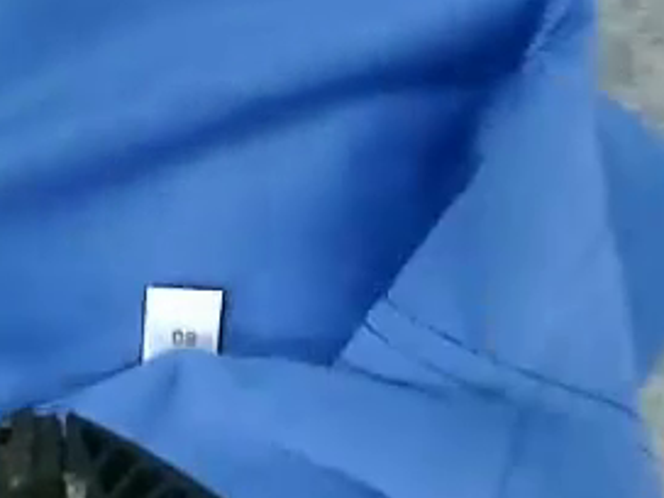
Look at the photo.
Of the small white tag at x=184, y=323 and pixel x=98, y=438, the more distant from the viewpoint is the small white tag at x=184, y=323.
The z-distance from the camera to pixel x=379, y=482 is 22 centimeters.
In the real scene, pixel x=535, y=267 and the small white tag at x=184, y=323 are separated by 7 centimeters, point to point.
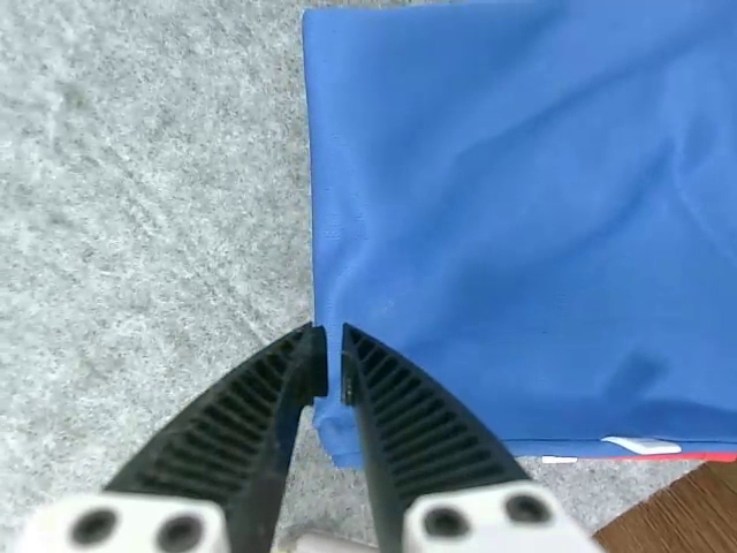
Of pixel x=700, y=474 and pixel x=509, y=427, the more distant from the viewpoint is pixel x=700, y=474.
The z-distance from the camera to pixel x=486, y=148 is 17 centimeters.
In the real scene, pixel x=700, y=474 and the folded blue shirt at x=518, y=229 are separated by 26 centimeters, point to point.
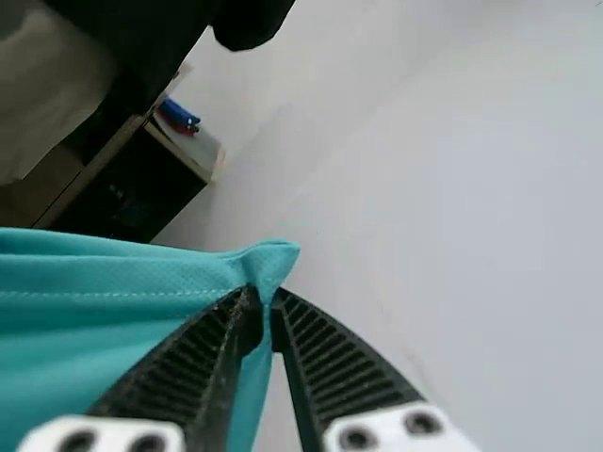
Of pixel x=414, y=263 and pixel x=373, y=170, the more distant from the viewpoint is pixel x=373, y=170.
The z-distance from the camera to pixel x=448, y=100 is 81 centimeters.
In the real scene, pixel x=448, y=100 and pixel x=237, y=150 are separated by 61 centimeters, point to point.
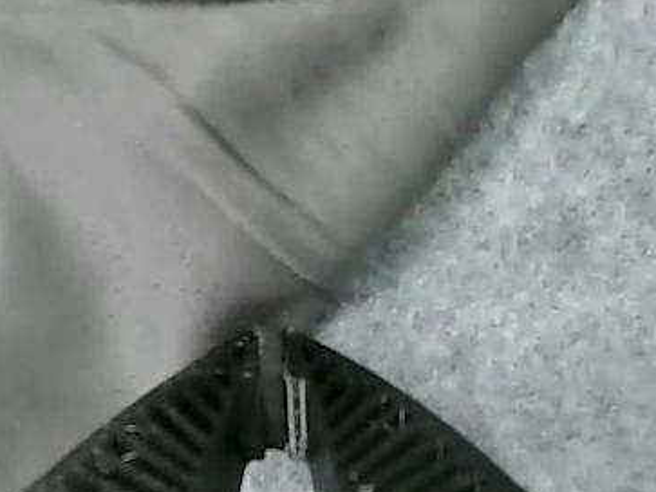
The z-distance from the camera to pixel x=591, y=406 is 13 centimeters.
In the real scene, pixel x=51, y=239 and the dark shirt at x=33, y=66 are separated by 3 centimeters, point to point.
